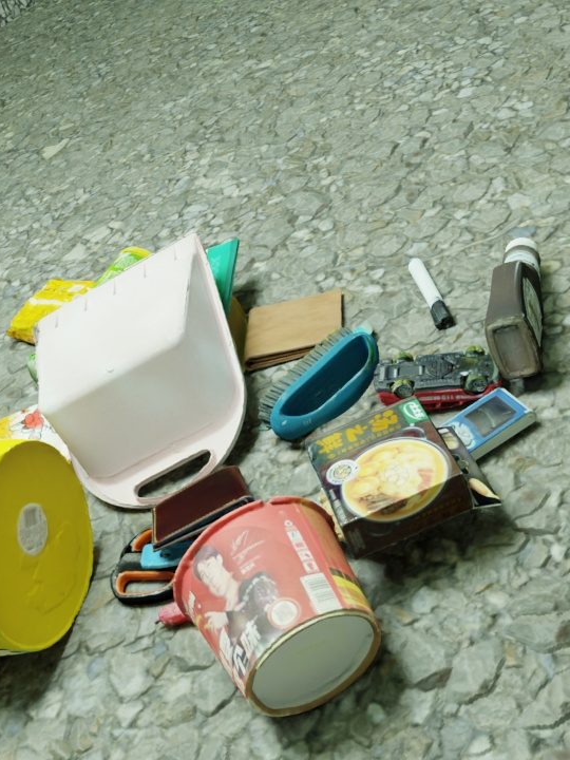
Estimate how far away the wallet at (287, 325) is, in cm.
109.2
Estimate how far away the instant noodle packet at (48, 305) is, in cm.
129.3
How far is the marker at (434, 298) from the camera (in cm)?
105.1
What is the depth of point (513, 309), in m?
0.92
